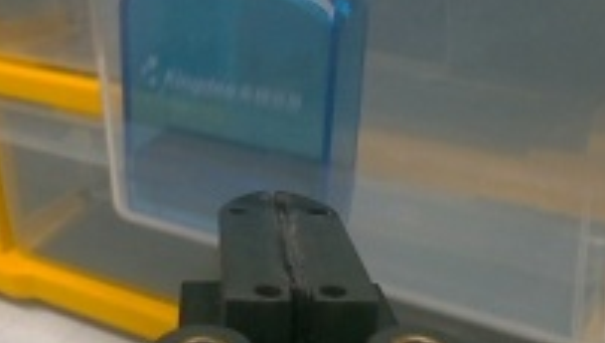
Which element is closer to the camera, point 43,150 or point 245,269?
point 245,269

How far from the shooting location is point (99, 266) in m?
0.276

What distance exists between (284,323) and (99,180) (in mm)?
191

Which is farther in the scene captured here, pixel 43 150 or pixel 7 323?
pixel 7 323

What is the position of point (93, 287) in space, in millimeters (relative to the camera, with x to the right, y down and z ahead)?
(-93, 52, 277)

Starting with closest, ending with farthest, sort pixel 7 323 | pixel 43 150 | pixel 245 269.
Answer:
pixel 245 269
pixel 43 150
pixel 7 323

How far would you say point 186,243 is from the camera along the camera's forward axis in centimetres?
25.3

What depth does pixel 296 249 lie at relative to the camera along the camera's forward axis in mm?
97

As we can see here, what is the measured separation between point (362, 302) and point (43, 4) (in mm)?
200

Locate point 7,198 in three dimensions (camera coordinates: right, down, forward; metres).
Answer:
(-0.134, 0.012, 0.281)

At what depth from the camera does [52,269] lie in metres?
0.285

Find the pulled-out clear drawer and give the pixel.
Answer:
(424, 99)

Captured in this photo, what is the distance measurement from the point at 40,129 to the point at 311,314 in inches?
7.71

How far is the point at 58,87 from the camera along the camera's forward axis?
24.0 cm

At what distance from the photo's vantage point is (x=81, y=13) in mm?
230

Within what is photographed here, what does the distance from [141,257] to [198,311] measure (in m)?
0.183

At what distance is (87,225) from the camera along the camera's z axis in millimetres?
269

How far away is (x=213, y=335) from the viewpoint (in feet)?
0.245
